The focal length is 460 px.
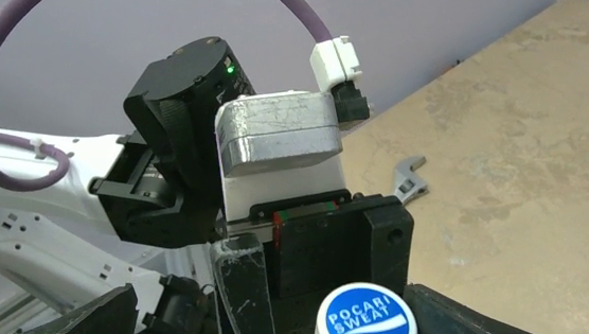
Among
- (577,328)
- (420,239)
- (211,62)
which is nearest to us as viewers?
(211,62)

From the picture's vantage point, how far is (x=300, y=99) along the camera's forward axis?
0.562 feet

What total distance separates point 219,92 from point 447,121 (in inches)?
21.96

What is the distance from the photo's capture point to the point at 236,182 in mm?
201

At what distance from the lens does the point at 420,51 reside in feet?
2.655

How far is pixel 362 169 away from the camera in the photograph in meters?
0.738

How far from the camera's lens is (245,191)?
0.204 metres

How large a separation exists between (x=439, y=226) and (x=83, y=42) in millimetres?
544

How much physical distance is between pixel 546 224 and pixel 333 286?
40.7 centimetres

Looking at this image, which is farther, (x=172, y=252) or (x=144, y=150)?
(x=172, y=252)

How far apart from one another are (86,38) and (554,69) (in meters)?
0.684

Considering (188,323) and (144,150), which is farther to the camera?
(188,323)

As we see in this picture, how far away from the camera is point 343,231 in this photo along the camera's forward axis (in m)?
0.218

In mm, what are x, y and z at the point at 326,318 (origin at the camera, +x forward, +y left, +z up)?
(130, -9, -43)

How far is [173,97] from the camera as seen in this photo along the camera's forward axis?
0.789 feet

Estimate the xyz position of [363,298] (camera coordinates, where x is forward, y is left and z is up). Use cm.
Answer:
(13.4, -2.0, -3.8)

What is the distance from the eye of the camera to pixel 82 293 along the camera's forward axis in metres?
0.460

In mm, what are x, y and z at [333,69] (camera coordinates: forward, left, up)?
(187, -15, 39)

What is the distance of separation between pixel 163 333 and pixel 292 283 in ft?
1.052

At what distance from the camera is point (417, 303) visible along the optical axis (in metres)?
0.129

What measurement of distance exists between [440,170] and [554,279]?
220mm

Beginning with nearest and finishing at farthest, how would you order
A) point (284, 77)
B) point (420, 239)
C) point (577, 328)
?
point (577, 328) < point (420, 239) < point (284, 77)

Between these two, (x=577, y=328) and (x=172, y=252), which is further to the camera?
(x=172, y=252)
